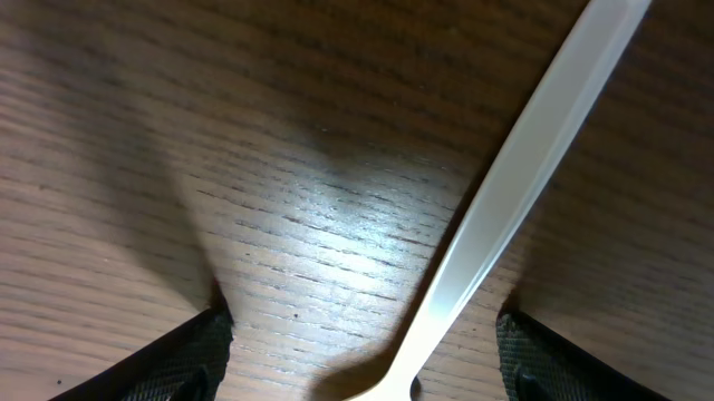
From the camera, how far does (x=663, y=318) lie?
93mm

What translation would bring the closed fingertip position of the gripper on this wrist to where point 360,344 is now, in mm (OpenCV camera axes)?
(1, 6, 5)

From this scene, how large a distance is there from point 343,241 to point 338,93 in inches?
1.28

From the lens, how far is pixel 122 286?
0.290 ft

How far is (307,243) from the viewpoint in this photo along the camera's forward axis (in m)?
0.08

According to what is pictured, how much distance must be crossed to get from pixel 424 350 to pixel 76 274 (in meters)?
0.09

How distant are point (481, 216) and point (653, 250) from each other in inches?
1.65

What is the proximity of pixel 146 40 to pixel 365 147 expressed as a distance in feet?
0.13

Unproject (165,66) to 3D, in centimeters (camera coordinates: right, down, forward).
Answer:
(-3.2, -2.2, 5.9)

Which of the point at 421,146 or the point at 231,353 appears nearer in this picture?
the point at 421,146

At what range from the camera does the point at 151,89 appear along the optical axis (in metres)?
0.06

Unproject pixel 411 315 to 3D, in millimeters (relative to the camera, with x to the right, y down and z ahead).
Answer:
(13, 30, 93)

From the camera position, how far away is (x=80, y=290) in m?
0.09

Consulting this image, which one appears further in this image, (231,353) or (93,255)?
(231,353)

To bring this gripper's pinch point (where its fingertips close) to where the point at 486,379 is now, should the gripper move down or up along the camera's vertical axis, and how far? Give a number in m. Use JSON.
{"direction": "down", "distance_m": 0.021}

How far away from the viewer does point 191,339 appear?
0.08 metres

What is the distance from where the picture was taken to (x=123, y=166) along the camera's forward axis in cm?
6.9

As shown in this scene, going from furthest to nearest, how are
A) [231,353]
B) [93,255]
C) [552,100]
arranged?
[231,353] → [93,255] → [552,100]

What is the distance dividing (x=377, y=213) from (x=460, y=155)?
0.066 ft

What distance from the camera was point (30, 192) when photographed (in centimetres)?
7.3

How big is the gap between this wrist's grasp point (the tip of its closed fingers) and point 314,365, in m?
0.02

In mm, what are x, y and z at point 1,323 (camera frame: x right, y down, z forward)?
(-96, 33, 97)

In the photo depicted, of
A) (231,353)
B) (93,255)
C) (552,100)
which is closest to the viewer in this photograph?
(552,100)

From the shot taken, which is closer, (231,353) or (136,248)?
(136,248)

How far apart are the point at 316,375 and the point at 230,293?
0.134 ft

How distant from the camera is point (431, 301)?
0.09 m

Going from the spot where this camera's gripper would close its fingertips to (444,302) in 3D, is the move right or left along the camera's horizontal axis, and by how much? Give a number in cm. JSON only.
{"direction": "right", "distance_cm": 2.2}
